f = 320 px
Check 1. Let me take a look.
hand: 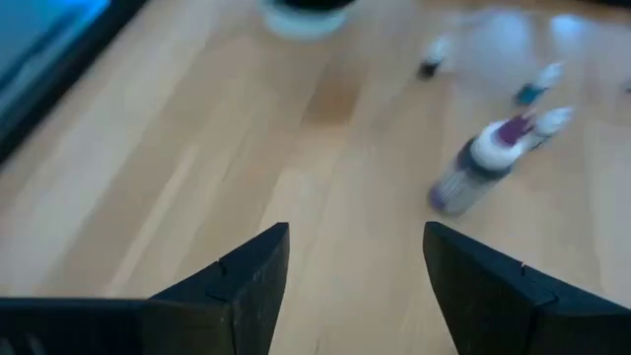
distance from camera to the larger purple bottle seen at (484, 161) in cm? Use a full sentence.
From the lens, the larger purple bottle seen at (484, 161) is about 21.3 centimetres away.
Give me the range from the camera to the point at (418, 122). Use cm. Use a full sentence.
Seen from the camera, the point at (418, 122) lies at a depth of 33.1 centimetres.
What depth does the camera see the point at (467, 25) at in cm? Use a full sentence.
The camera is separated from the point at (467, 25) by 40.5 centimetres.
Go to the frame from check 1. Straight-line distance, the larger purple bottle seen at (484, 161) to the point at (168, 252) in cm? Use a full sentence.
Measured in 3D, the distance from the larger purple bottle seen at (484, 161) to the point at (168, 252) is 24.9 centimetres.
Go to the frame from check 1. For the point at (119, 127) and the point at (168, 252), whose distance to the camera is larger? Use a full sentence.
Of the point at (119, 127) and the point at (168, 252), the one farther from the camera is the point at (119, 127).
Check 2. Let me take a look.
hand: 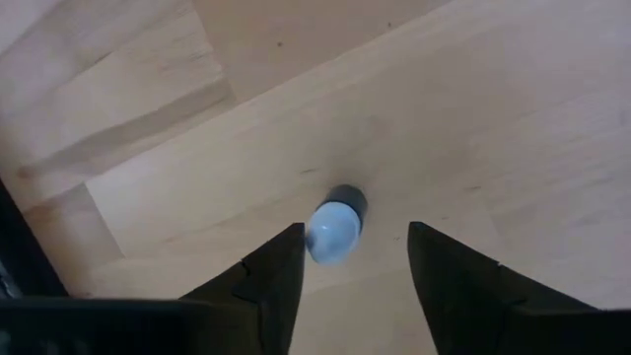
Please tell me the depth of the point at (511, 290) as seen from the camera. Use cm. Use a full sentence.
Seen from the camera, the point at (511, 290) lies at a depth of 6.1 centimetres.
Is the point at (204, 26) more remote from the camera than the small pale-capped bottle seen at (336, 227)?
Yes.
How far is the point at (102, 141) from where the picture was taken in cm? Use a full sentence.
The distance between the lens and the point at (102, 141) is 16.0 centimetres.
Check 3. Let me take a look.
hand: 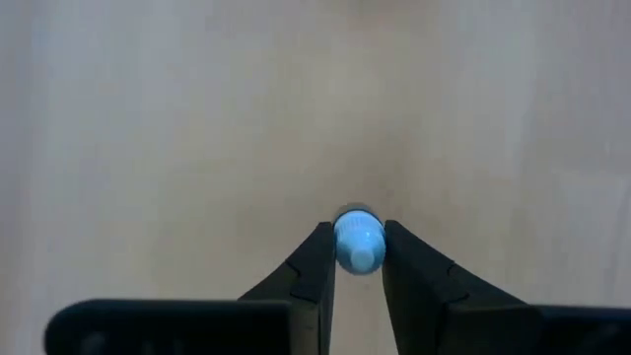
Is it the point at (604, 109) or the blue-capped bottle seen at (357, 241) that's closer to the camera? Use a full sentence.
For the point at (604, 109) versus the blue-capped bottle seen at (357, 241), closer to the camera is the blue-capped bottle seen at (357, 241).
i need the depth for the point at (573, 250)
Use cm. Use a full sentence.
From the lens, the point at (573, 250) is about 14.6 centimetres away.
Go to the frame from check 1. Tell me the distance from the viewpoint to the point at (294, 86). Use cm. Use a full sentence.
The distance between the lens and the point at (294, 86) is 34.6 centimetres.
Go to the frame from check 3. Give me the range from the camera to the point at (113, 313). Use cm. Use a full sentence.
Along the camera's viewing axis, the point at (113, 313) is 3.4 centimetres out.
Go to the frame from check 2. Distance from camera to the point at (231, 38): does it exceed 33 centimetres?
No.
